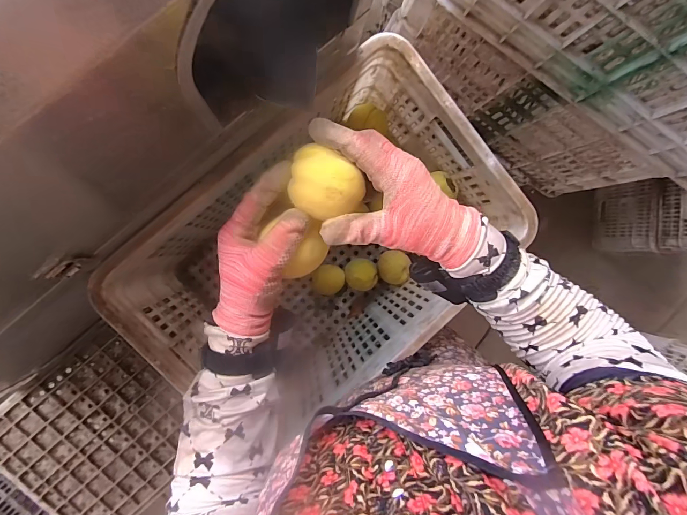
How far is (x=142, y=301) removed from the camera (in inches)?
20.10

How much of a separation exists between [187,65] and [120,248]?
28.1cm

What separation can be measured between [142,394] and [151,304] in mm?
324

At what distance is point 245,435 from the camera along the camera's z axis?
327mm

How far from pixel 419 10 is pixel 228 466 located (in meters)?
0.66

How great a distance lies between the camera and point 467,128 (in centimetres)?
49.2

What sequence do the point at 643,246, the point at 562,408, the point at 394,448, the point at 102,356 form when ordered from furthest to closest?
the point at 643,246 → the point at 102,356 → the point at 394,448 → the point at 562,408

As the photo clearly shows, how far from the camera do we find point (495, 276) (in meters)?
0.32

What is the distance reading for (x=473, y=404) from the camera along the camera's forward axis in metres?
0.26

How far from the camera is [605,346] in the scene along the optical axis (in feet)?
0.99

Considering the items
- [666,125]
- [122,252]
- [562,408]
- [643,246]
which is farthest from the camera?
[643,246]

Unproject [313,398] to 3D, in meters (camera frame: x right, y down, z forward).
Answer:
(-0.049, 0.228, 0.567)

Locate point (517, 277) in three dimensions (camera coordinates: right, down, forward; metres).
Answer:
(0.160, 0.018, 0.320)

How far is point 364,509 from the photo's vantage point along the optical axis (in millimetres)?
223

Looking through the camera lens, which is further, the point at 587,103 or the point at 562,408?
the point at 587,103

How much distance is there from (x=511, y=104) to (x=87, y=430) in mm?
1050

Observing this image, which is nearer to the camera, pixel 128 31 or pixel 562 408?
pixel 128 31

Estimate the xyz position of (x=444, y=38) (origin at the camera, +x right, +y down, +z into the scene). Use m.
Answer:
(0.167, -0.363, 0.578)

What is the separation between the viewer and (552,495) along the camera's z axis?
0.609 ft

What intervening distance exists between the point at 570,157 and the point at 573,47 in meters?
0.27

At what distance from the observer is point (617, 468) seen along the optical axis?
0.18m

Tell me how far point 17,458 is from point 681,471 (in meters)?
1.02

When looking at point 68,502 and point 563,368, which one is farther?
point 68,502
